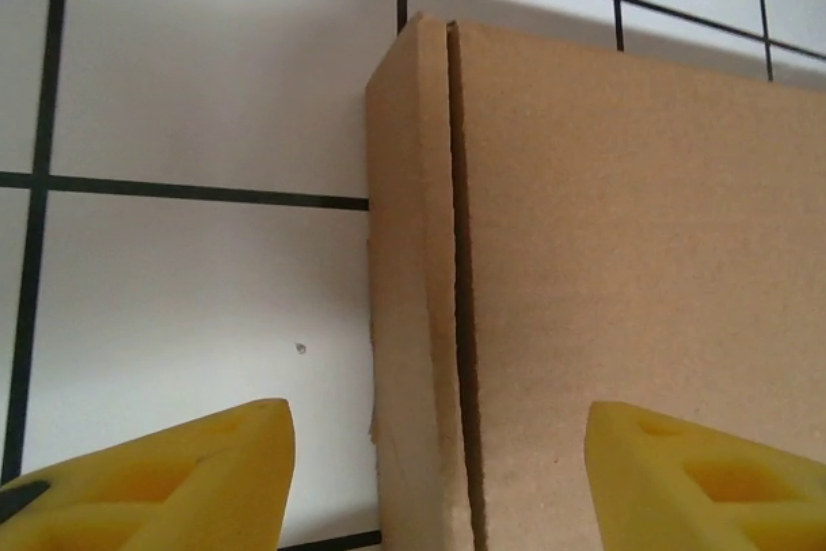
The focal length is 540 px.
Q: How far would my fingertips travel in a straight line to get to the box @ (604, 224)? Measure in meters.
A: Looks like 0.076m.
